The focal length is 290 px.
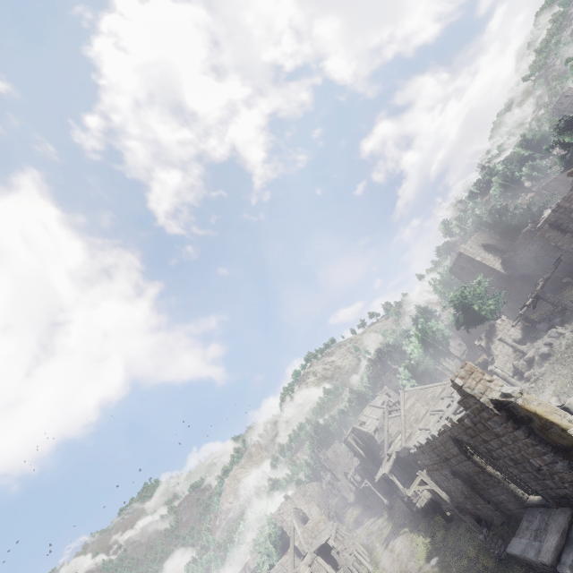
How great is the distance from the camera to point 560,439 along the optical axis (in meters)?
9.83

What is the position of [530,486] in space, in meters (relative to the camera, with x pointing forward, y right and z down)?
(12.82, 10.92, 8.95)

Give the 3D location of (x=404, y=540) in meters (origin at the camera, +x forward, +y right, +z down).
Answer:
(27.80, 11.42, 24.63)

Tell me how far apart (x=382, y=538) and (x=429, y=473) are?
23.2 metres

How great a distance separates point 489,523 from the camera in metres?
17.0

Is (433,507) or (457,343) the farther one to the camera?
(457,343)

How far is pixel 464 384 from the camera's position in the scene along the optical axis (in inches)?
466

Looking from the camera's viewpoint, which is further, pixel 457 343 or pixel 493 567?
pixel 457 343

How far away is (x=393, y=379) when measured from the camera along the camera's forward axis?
2753 inches

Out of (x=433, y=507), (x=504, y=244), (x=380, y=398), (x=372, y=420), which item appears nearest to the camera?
(x=433, y=507)

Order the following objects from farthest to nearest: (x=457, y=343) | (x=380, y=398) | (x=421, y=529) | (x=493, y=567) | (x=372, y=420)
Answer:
(x=457, y=343) → (x=380, y=398) → (x=372, y=420) → (x=421, y=529) → (x=493, y=567)

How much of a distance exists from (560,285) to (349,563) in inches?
1417

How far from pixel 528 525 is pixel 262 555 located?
51147 mm

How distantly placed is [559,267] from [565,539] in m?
32.3

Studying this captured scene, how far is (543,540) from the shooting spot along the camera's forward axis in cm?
1178

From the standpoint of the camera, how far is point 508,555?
13.9 m

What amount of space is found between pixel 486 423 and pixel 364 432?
126 ft

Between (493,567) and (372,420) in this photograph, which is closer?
(493,567)

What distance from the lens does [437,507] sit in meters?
22.6

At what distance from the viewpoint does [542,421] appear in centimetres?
998

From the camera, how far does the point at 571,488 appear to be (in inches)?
411

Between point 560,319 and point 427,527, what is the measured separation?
21240 mm

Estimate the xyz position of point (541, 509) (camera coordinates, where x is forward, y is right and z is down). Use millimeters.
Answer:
(13164, 11704, 10264)
